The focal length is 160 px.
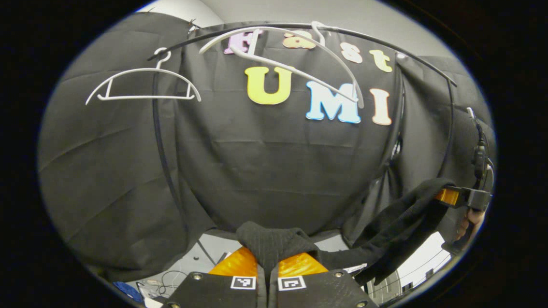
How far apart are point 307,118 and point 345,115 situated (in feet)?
0.766

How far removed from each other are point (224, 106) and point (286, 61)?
1.633 feet

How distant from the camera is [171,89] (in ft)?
2.759

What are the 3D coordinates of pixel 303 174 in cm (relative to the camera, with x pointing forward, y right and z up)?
(97.0, 19.2, -14.8)

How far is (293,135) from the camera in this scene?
0.888 metres

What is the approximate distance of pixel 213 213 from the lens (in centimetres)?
111.3

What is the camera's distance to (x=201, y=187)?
1.031 metres

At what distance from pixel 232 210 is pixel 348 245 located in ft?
3.493

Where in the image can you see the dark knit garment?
(392,231)

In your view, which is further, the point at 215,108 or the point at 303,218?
the point at 303,218

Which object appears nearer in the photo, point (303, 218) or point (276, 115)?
point (276, 115)

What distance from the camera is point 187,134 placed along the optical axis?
92.0 centimetres

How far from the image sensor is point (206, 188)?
103.1 cm

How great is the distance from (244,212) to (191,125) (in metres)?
0.814

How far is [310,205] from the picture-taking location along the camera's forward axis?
1.052 m

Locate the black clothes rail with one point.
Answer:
(296, 25)

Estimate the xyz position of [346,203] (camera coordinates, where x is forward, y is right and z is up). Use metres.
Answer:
(1.057, 0.571, -0.431)

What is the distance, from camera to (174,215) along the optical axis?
811 mm
